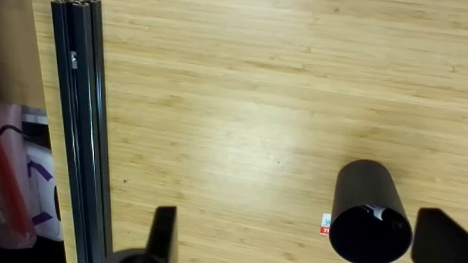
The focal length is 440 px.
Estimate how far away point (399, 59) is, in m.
0.508
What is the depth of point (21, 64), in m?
0.802
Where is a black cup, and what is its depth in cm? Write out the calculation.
Location: (371, 229)
Edge pixels: (330, 227), (400, 201)
Size in pixels = √((400 - 330)² + (227 - 201)²) = 75 px
Actual size ≈ 8.6 cm
Distance from the camera = focal length · actual size / size in pixels = 440 · 8.6 / 75 = 50.5 cm
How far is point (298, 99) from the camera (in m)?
0.558
